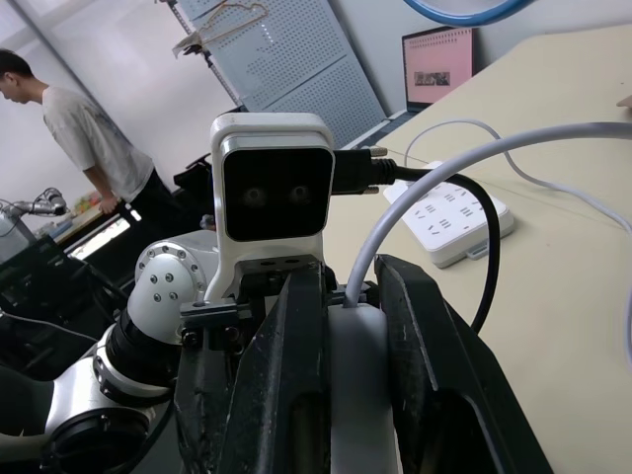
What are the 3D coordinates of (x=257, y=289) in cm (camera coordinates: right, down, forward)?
(-2.0, 2.0, 14.7)

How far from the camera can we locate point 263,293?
5.80 inches

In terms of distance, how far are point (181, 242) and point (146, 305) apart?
4.4 cm

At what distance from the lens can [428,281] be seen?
0.08 meters

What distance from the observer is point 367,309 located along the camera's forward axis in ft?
0.28

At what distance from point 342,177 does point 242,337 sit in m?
0.07

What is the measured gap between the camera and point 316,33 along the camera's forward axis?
136.6 centimetres

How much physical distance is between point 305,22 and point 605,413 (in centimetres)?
141.5

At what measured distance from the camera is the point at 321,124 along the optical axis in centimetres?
14.0

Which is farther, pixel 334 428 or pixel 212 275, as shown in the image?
pixel 212 275

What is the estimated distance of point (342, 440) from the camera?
7.7 centimetres

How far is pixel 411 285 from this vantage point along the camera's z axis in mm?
77

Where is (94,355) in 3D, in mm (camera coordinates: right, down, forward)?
(-149, 81, 267)

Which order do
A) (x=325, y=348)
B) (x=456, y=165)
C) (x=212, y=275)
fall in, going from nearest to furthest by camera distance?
(x=325, y=348) → (x=456, y=165) → (x=212, y=275)

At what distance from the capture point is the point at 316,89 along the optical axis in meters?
1.44

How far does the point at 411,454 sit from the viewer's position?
0.07 metres

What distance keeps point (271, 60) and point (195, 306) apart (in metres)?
1.38

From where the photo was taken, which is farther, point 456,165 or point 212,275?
point 212,275

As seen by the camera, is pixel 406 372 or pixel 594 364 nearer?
pixel 406 372

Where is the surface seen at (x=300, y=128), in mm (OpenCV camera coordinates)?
(-4, -38, 138)

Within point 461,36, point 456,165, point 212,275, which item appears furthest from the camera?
point 461,36

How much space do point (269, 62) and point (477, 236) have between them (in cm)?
120.8

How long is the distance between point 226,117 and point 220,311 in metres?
0.07
